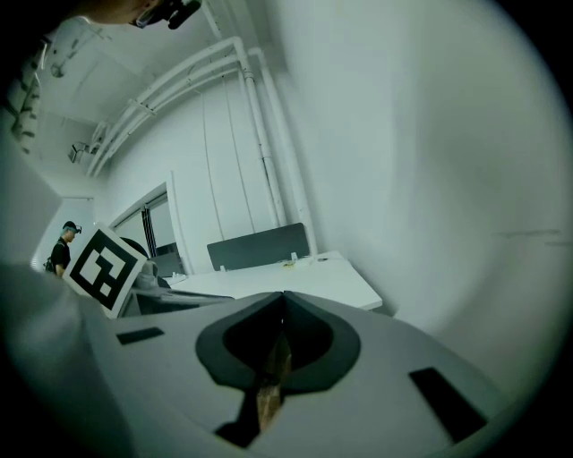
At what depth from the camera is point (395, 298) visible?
1.383ft

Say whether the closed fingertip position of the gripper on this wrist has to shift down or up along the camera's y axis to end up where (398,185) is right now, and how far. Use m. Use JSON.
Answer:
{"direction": "up", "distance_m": 0.173}

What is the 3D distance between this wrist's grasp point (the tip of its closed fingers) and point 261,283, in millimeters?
655

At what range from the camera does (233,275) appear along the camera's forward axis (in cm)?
91.5

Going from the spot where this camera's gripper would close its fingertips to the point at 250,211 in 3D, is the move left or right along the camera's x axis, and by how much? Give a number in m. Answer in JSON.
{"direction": "left", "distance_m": 0.274}

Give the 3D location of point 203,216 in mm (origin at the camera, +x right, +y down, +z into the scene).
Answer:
(-744, -92, 1145)

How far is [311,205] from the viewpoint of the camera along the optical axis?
1.048 metres

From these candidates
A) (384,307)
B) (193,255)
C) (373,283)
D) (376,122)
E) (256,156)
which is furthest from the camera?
(193,255)

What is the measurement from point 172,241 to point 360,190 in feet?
6.455

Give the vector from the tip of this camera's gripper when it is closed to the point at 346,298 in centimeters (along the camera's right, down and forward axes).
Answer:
(21.4, 19.1, 29.6)

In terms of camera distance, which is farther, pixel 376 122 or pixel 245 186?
pixel 245 186

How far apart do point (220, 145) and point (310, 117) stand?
32.81 inches

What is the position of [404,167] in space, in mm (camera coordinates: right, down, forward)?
(326, -159, 281)

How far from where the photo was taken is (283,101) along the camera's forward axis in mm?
1004

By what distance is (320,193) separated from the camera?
1024 mm

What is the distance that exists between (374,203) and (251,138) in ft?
3.483

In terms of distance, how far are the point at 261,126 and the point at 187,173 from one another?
0.848 m

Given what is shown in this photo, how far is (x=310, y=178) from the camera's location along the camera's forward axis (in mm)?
1030

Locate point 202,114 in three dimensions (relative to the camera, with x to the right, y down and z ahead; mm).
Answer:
(-871, -1189, 1076)

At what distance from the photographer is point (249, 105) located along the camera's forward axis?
0.972m

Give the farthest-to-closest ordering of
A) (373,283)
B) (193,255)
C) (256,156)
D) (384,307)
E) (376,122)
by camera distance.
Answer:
(193,255)
(256,156)
(373,283)
(384,307)
(376,122)

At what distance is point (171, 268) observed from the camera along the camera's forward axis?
1132mm

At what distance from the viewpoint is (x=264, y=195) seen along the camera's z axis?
106.7 centimetres

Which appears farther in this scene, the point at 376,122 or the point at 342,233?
the point at 342,233

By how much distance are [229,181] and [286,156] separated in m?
0.521

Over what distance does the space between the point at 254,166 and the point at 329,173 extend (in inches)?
23.57

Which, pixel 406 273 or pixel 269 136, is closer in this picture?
pixel 406 273
